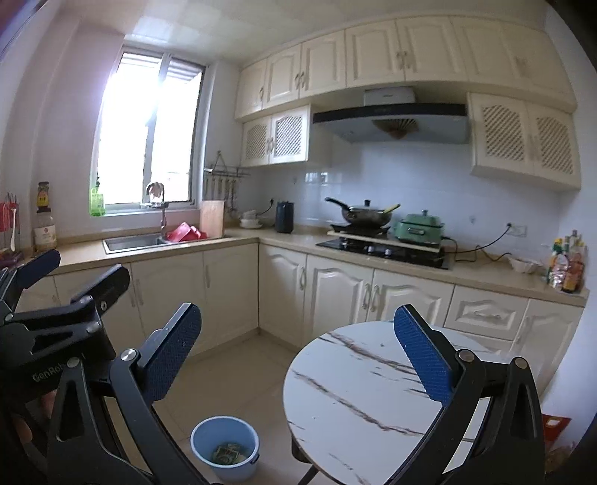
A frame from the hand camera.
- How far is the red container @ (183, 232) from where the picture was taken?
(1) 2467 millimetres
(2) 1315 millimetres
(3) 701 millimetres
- 2
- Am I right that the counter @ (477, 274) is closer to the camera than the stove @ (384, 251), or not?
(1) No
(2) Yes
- 2
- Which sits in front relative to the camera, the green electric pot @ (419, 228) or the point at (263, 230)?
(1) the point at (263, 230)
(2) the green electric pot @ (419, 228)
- 2
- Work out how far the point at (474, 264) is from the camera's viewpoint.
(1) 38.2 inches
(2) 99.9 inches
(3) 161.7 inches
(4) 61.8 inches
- 1
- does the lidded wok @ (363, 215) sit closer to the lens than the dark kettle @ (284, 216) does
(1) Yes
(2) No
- 1
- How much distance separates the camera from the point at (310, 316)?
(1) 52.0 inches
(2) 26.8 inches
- 1
